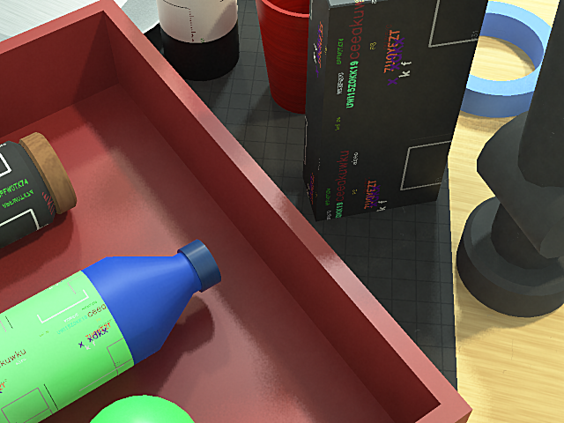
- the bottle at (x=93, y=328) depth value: 45.2 centimetres
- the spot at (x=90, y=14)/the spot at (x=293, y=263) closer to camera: The spot at (x=293, y=263)
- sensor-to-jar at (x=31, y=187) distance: 51.8 centimetres
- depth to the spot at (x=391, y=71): 46.5 centimetres
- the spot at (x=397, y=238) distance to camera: 56.2 centimetres
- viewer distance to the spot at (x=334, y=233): 56.4 centimetres
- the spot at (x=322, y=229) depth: 56.6 centimetres
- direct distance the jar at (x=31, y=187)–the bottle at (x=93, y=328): 11.7 centimetres
